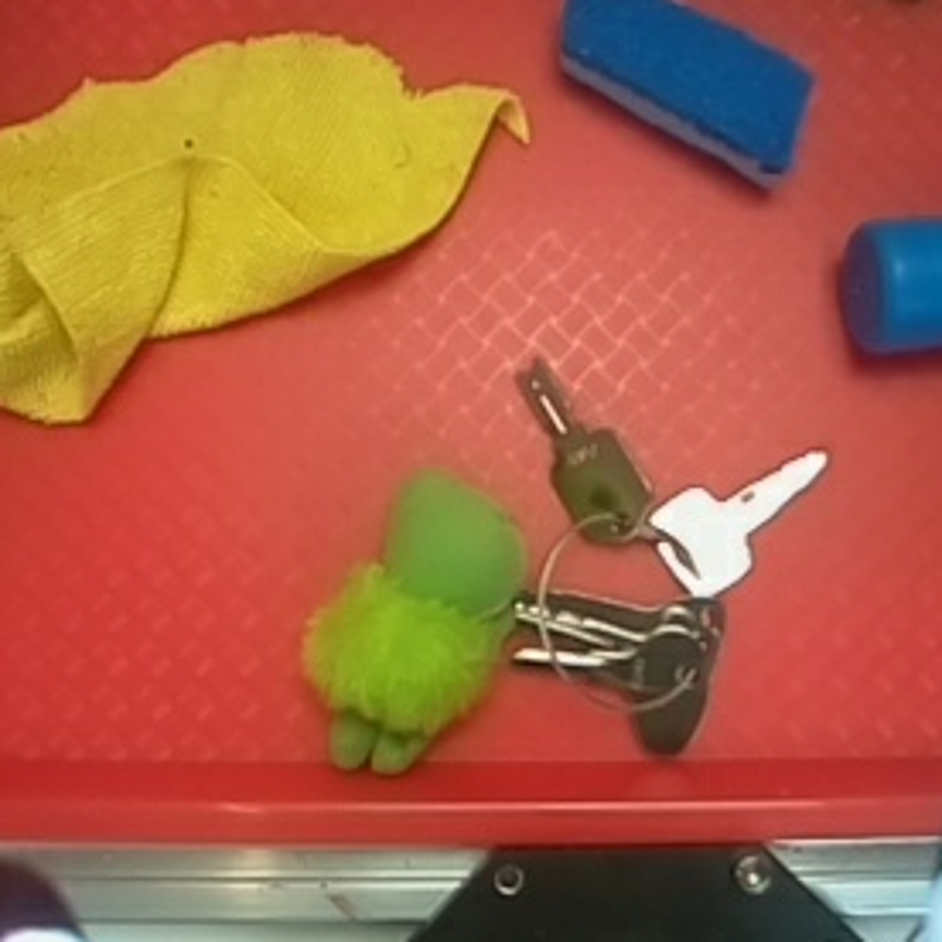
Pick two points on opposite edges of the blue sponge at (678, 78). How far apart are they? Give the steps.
Real size ≈ 3.6 cm
Edges: (651, 127), (713, 17)
Size in the image = √((713 - 651)² + (127 - 17)²) = 126 px
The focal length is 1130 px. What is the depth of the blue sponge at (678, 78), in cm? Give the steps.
Depth = focal length × real size / size in the image = 1130 × 3.6 / 126 = 32.3 cm
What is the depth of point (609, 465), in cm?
31.8
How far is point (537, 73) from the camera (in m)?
0.331
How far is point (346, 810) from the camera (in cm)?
29.7
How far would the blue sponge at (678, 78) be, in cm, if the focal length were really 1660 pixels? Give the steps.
Depth = focal length × real size / size in the image = 1660 × 3.6 / 126 = 47.4 cm
